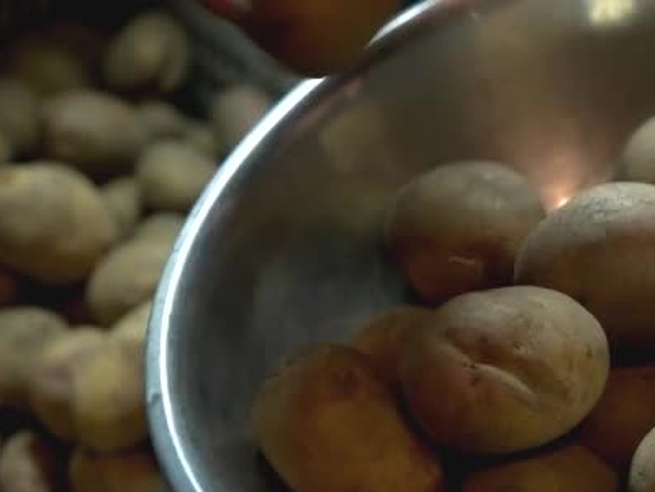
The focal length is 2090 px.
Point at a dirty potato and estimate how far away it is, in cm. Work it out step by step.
Position in the image: (505, 369)
Opposite edges: (403, 391), (606, 346)
Apparent span = √((606 - 403)² + (391 - 346)²) = 208 px
True span ≈ 8.1 cm
Depth = focal length · true span / apparent span = 2090 · 8.1 / 208 = 81.4 cm
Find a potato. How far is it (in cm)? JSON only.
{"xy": [629, 259], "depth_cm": 84.7}
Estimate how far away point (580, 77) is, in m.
1.007
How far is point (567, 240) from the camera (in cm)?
85.9
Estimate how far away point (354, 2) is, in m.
0.803
